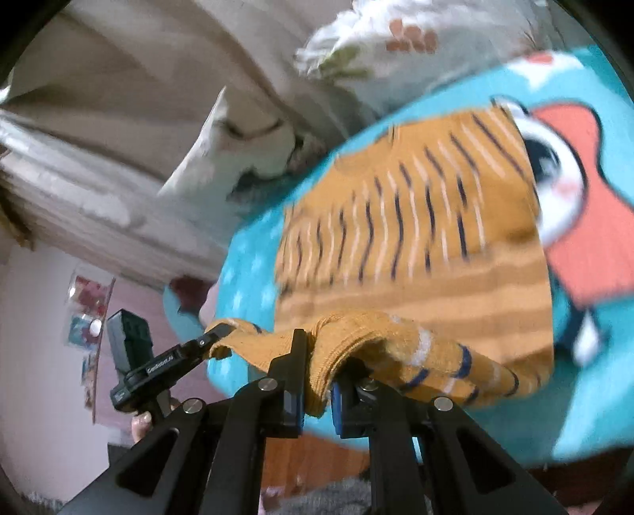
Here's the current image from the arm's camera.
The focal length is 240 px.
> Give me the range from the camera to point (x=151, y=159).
492 mm.
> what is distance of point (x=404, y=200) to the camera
271 mm.
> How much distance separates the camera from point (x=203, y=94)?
347 mm.
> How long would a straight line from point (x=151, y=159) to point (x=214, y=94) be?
279 mm.
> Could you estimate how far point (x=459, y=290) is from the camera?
188 mm.
